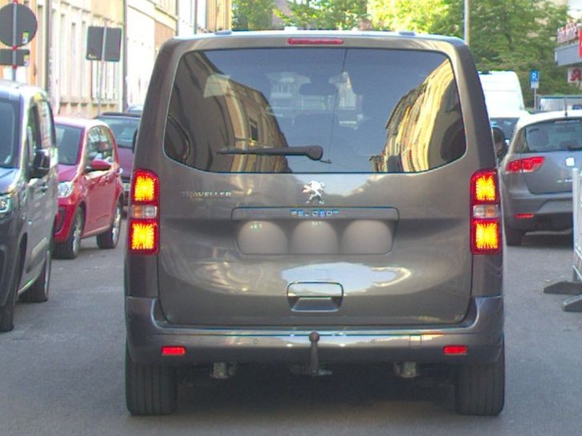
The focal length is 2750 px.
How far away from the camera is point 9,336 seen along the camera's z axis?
18919 mm

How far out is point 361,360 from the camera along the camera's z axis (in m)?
12.4

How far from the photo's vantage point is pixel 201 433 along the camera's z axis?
12.8 m

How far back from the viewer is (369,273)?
1256cm

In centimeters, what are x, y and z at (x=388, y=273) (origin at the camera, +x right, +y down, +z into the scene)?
(44, 25, 1256)

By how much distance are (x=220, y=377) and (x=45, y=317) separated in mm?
7744

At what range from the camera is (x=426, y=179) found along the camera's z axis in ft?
41.1

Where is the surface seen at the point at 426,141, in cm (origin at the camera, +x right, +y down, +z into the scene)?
(62, -35, 1251)

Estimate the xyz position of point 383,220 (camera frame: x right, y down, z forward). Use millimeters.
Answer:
(422, 13, 12529)

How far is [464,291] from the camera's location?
41.1 ft

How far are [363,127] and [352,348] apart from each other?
1.01 metres

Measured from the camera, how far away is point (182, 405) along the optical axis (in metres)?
13.0

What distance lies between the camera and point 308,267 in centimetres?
1256

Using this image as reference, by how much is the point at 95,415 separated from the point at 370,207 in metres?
2.07

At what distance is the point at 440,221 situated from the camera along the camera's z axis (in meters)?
12.5
